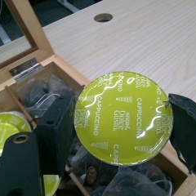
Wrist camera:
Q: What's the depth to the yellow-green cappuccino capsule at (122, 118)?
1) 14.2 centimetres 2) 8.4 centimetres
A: 2) 8.4 centimetres
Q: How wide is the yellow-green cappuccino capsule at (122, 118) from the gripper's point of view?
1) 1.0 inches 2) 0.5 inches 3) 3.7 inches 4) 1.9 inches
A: 4) 1.9 inches
